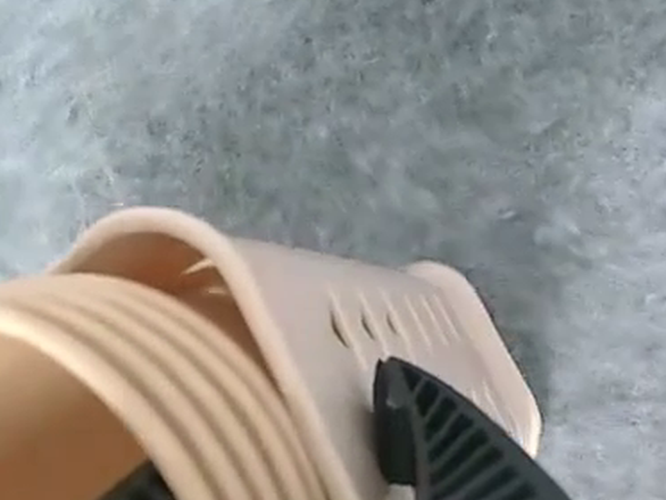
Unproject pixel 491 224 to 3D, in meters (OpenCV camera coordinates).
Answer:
(0.051, -0.008, 0.256)

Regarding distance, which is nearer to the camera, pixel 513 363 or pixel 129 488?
pixel 129 488

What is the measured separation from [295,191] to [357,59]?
1.92 inches

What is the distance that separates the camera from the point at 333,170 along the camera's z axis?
0.272m

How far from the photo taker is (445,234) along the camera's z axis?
0.260 m

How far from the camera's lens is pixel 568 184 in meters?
0.248

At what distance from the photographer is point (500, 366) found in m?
0.247

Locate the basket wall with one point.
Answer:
(425, 316)

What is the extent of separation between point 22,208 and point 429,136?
15.5cm

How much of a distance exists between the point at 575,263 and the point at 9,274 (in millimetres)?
207

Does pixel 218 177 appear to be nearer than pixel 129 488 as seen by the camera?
No

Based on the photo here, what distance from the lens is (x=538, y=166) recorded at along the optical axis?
0.250 meters

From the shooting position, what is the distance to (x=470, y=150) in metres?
0.257

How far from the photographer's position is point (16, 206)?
1.020ft

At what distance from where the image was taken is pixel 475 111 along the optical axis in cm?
25.5

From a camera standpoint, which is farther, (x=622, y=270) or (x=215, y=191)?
(x=215, y=191)

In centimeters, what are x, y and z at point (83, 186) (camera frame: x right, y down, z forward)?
(-9.0, -2.3, 30.2)

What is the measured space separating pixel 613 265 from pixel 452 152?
62 millimetres
